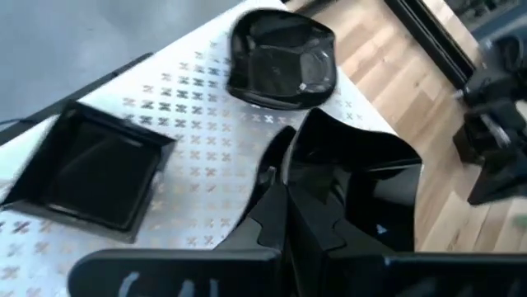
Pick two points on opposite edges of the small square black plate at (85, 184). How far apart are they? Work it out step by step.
True span ~ 6.2 cm
Edges: (67, 223), (111, 116)
Span in pixels = sqrt((111 - 67)**2 + (223 - 116)**2) = 116 px
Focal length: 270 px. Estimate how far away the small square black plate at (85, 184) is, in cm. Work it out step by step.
Distance from the camera = focal length * true span / span in pixels = 270 * 6.2 / 116 = 14.4 cm
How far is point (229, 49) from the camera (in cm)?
20.6
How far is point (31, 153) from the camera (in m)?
0.14
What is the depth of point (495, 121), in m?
0.36
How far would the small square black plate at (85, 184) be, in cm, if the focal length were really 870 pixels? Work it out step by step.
Distance from the camera = focal length * true span / span in pixels = 870 * 6.2 / 116 = 46.5 cm
